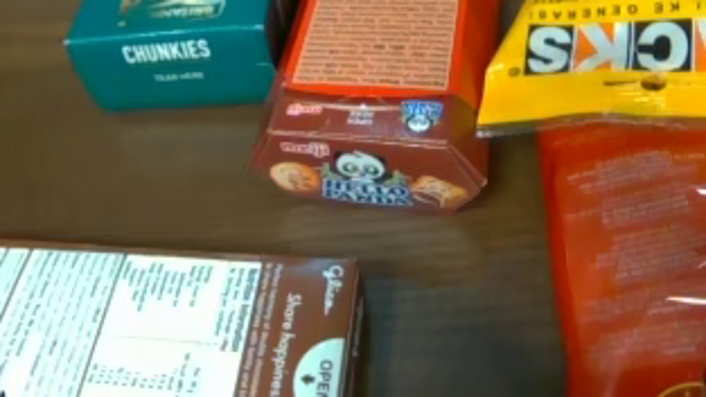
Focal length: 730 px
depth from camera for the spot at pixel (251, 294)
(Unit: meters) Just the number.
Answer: 0.223
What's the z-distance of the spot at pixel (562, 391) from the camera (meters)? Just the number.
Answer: 0.221
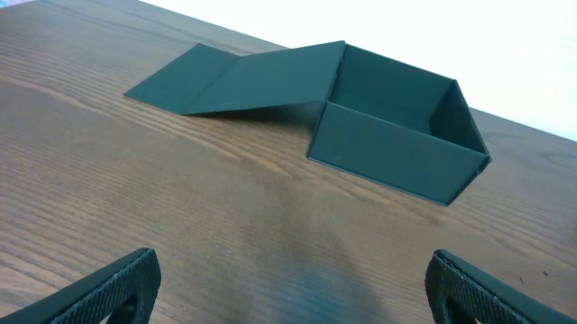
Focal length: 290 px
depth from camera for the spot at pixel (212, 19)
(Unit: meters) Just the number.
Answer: 0.604
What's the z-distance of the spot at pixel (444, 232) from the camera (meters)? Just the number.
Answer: 0.317
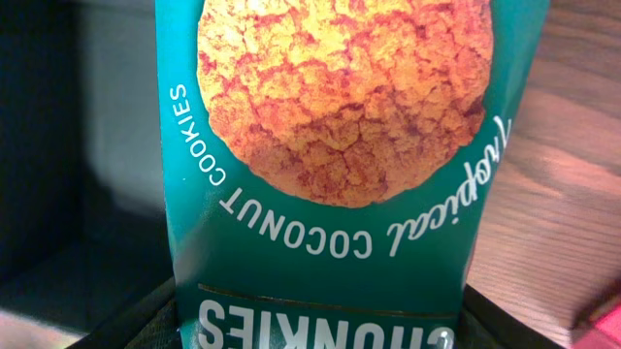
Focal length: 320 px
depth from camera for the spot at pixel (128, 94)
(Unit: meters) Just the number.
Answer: 0.212
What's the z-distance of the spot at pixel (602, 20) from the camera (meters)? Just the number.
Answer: 0.148
